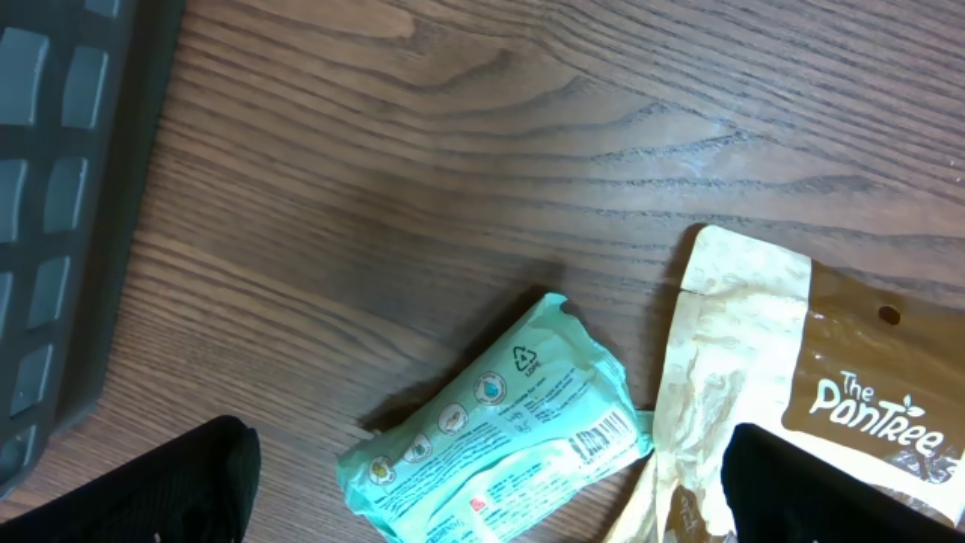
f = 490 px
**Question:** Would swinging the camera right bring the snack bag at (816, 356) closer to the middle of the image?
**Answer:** Yes.

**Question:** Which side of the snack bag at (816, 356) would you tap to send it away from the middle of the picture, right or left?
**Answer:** Left.

